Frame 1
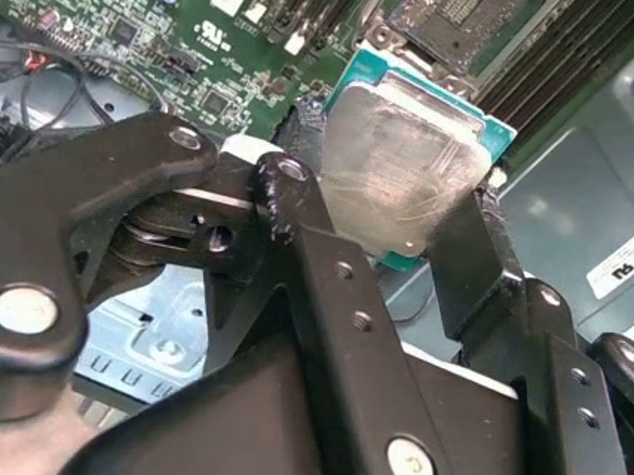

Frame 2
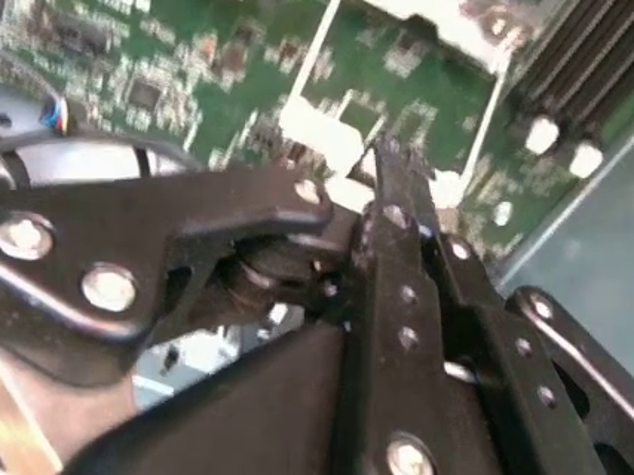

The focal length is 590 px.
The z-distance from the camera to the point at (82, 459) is 2.3 in.
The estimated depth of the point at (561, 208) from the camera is 9.2 in.
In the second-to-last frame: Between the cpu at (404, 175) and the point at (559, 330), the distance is 2.2 in.
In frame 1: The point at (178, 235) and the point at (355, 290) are 1.5 in apart.
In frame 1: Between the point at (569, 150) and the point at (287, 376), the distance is 11.0 in.
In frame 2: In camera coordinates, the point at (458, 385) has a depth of 3.5 in.
